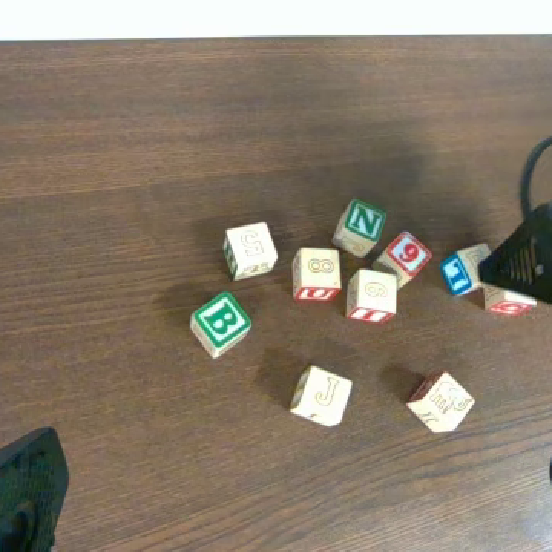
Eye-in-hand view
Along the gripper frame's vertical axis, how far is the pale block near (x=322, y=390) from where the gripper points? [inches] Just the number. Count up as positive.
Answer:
-6
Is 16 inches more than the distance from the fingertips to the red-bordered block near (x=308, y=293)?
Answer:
Yes
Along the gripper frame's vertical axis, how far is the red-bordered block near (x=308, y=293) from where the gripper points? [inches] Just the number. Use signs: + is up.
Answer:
-4
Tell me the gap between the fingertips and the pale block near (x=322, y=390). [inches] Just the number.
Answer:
10
